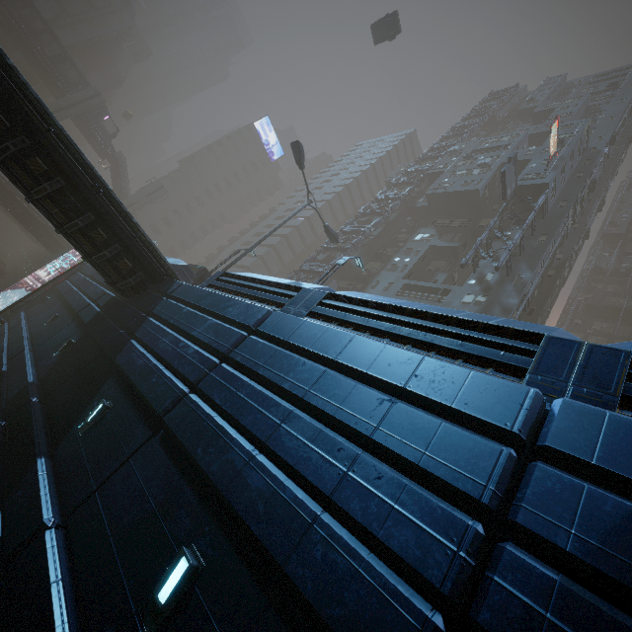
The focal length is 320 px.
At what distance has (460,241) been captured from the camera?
106ft

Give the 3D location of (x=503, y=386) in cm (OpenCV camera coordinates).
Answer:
(255, 96, 430)

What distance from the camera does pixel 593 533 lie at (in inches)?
115

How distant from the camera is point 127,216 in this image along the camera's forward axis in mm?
12141

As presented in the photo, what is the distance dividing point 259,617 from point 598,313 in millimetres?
64441

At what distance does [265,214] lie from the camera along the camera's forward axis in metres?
67.6

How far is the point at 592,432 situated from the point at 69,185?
50.1ft

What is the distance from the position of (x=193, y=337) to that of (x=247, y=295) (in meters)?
2.49

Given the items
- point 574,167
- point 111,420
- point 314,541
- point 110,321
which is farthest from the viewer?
point 574,167

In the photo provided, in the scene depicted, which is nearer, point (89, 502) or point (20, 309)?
point (89, 502)

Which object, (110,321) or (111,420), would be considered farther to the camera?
(110,321)

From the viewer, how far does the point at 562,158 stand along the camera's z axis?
30734 mm

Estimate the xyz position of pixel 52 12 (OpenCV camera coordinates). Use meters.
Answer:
(-40.52, -46.76, 48.66)

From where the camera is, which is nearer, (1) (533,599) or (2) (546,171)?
(1) (533,599)

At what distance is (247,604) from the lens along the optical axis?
12.3ft

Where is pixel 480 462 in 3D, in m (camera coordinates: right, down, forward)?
(1.94, 1.73, 3.72)

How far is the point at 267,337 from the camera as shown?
7523mm

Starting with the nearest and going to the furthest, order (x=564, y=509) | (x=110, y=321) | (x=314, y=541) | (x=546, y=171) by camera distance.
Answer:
(x=564, y=509)
(x=314, y=541)
(x=110, y=321)
(x=546, y=171)

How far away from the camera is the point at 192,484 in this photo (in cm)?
537

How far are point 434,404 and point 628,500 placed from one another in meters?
2.06

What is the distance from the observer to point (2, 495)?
7.02 m

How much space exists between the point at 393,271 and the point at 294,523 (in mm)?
31360

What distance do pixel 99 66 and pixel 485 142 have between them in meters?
79.1
